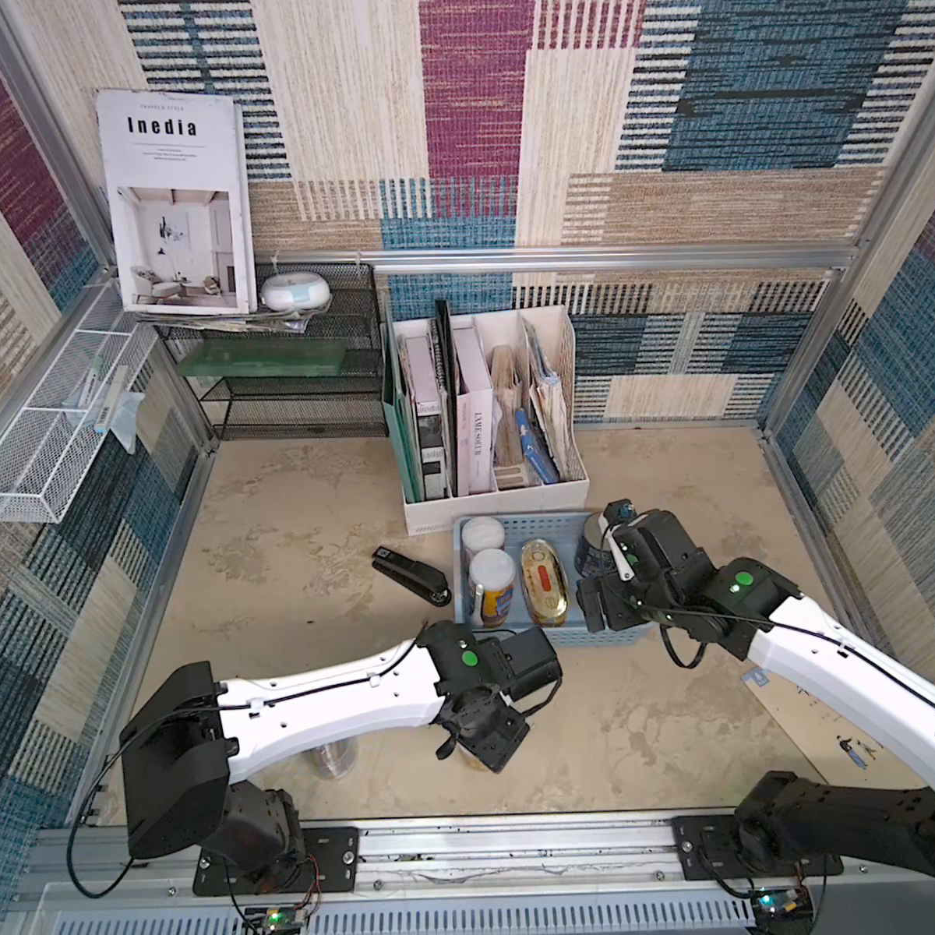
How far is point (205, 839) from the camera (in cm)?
45.0
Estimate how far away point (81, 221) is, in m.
0.88
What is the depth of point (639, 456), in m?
1.19
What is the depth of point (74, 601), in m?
0.86
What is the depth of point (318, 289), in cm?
89.0
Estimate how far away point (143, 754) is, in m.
0.46
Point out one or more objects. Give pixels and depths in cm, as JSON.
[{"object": "white round device", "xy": [282, 291], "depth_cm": 89.7}, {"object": "Inedia magazine", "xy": [182, 190], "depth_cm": 78.3}, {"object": "green folder", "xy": [402, 419], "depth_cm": 86.7}, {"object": "green cutting mat", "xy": [214, 358], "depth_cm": 99.4}, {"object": "pink book", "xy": [473, 371], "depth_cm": 96.4}, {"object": "white file organizer box", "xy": [494, 406], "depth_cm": 95.8}]
